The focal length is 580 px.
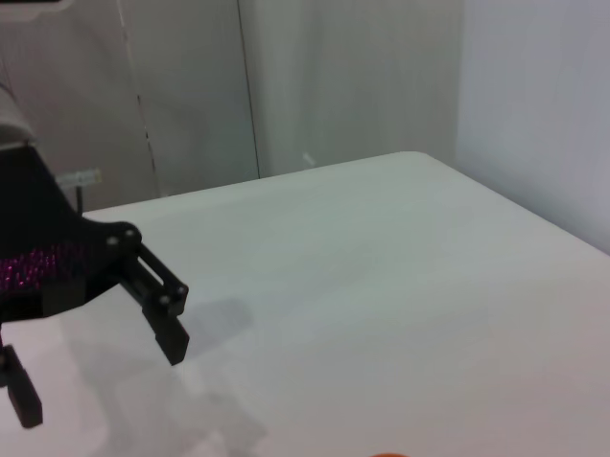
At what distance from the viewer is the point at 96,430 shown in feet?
1.241

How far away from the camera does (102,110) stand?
2010mm

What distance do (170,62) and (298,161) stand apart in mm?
601

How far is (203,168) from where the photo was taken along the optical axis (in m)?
2.258

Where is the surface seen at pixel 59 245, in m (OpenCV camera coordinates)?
(-0.108, 0.008, 0.259)

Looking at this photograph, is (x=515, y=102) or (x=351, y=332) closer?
(x=351, y=332)

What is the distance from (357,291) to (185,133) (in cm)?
178.3

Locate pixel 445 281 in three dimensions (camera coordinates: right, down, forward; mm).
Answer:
(125, 47, 517)

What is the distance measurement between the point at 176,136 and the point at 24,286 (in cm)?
198.1

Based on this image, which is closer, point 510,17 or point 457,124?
point 510,17

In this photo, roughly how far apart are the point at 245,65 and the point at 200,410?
75.51 inches

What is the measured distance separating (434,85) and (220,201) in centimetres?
57.5

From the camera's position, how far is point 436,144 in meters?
1.124

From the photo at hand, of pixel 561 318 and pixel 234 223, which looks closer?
pixel 561 318

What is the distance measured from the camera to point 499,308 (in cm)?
47.7

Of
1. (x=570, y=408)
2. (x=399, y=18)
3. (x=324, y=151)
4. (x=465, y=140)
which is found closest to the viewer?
(x=570, y=408)

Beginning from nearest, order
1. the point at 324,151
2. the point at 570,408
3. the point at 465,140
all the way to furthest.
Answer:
the point at 570,408
the point at 465,140
the point at 324,151

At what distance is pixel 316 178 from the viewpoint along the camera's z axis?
737mm

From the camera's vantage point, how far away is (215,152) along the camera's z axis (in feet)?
7.387

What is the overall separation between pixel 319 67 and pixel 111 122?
86.4 cm

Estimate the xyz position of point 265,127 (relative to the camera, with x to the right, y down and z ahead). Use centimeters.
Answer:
(-14.7, -37.2, 214.8)

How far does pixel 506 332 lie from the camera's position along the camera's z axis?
449 mm

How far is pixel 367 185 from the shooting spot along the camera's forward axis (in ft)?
2.335
